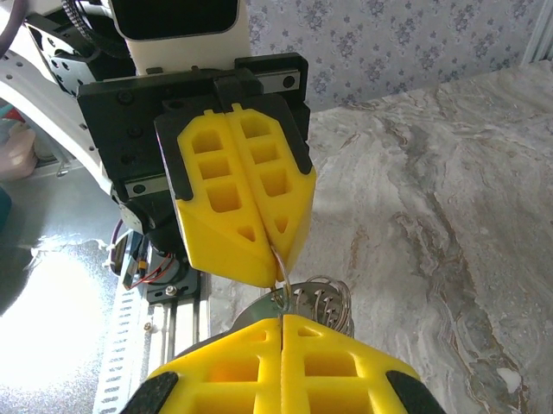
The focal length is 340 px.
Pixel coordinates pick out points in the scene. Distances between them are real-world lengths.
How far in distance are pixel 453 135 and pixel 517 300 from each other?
0.986ft

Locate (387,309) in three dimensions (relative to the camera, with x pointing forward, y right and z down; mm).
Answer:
(381, 124, 116)

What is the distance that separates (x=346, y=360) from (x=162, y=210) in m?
0.357

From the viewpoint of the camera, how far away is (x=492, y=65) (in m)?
0.731

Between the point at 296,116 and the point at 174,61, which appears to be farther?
the point at 296,116

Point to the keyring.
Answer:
(320, 297)

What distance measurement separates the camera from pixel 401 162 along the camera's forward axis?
0.540 metres

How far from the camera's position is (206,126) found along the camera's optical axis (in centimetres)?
12.5

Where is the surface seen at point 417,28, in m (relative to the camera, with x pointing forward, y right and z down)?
(0.647, 0.271, -0.348)

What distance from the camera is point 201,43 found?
0.461 feet

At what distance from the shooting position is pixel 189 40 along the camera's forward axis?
0.453ft

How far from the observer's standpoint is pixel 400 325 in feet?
1.203

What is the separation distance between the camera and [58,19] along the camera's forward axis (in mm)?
249

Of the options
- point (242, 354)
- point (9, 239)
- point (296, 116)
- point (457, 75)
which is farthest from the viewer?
point (457, 75)

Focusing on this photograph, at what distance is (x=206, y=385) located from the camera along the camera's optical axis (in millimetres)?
60

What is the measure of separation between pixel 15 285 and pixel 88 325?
16.0 centimetres

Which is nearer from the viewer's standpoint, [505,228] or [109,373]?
[109,373]

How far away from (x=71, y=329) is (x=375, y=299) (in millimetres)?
386
